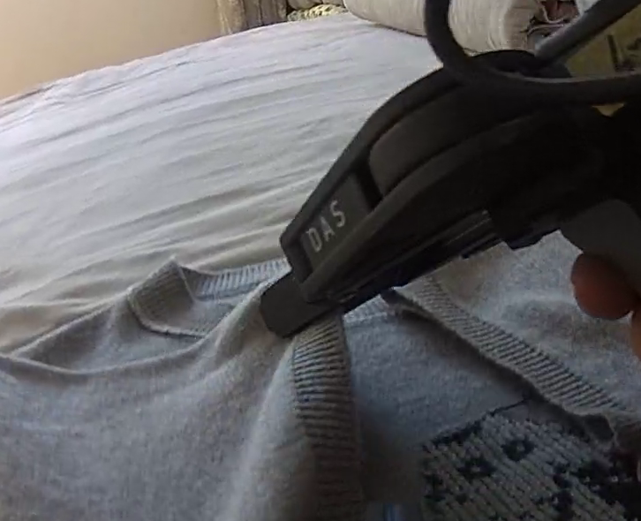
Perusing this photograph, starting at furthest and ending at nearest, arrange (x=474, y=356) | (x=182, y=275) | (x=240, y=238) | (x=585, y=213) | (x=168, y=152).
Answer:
(x=168, y=152)
(x=240, y=238)
(x=182, y=275)
(x=474, y=356)
(x=585, y=213)

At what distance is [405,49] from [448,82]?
0.822 m

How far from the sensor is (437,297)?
0.272 m

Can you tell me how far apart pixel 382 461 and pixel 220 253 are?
19.2 centimetres

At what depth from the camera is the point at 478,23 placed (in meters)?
0.754

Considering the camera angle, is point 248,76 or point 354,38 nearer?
point 248,76

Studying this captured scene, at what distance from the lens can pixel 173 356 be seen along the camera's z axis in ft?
0.875

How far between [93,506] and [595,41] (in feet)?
0.624

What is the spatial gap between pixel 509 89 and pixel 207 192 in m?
0.378

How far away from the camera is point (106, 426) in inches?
9.03

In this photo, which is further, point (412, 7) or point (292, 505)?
point (412, 7)

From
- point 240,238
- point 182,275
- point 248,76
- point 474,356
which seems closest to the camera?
point 474,356

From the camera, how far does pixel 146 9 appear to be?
2196mm

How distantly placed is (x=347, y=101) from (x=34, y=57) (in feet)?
6.195

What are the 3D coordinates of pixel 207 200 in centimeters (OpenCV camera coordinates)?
(-7.7, -4.2, 45.0)

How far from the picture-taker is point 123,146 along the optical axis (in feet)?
2.106

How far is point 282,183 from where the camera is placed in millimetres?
460

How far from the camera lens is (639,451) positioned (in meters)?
0.181

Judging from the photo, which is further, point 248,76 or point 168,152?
point 248,76

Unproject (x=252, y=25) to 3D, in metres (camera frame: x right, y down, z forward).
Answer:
(-0.246, -0.818, 2.189)

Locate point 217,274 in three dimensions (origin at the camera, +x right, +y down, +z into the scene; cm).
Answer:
(-5.3, 0.6, 33.9)

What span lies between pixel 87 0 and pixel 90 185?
1.911 m

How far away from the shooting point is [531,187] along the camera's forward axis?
0.425 ft
